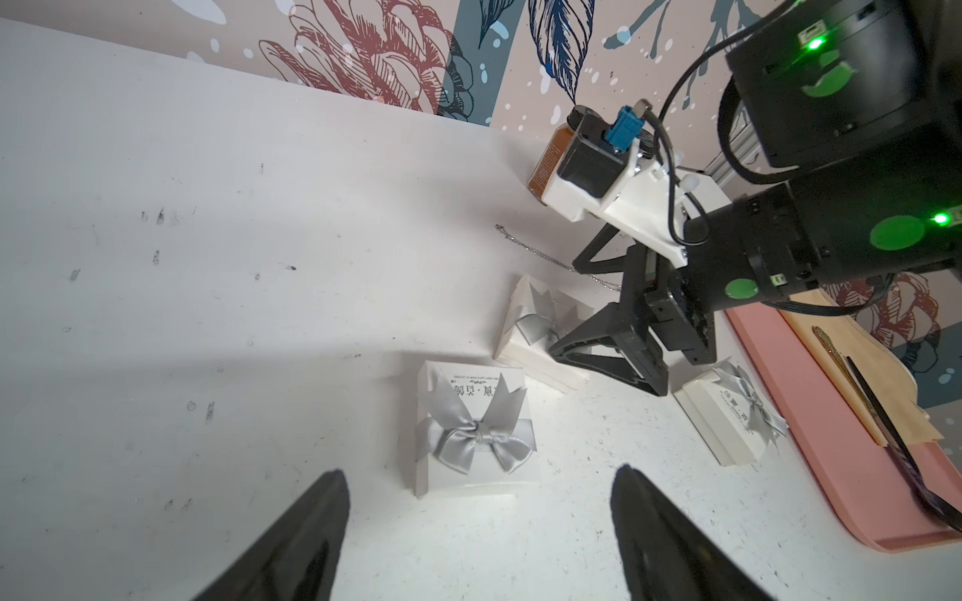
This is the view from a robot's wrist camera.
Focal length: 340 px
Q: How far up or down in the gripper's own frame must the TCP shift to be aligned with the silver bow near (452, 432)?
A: Down 7.3 cm.
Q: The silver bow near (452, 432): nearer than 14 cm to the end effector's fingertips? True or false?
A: True.
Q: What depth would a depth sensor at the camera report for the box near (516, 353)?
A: About 27.1 cm.
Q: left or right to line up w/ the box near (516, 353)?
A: Right.
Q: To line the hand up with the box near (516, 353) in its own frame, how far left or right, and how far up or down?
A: Right 3.0 cm, down 7.5 cm.
